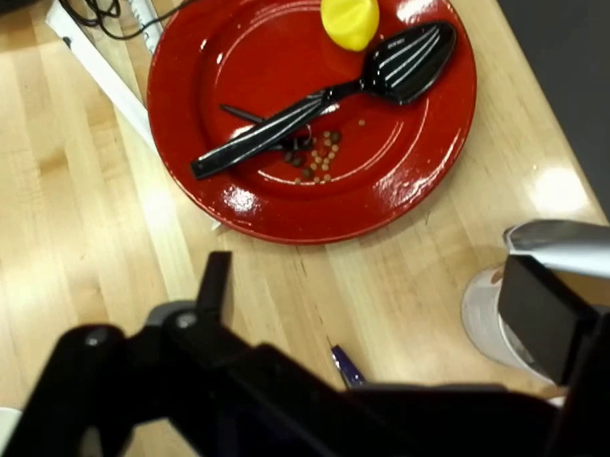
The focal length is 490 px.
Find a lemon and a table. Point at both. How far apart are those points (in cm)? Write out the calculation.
Lemon: at (349, 14), depth ~ 39.2 cm
Table: at (16, 242), depth ~ 42.6 cm
Difference in the image plane ~ 33.7 cm
Depth difference = 42.6 - 39.2 = 3.4 cm
Distance = sqrt(difference in the image plane**2 + depth difference**2) = sqrt(33.7**2 + 3.4**2) = 33.9 cm
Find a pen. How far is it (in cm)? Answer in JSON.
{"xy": [346, 366], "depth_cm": 37.0}
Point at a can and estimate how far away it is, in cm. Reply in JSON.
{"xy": [482, 319], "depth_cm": 32.7}
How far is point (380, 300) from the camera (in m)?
0.384
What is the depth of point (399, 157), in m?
0.396
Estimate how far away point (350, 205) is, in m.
0.388
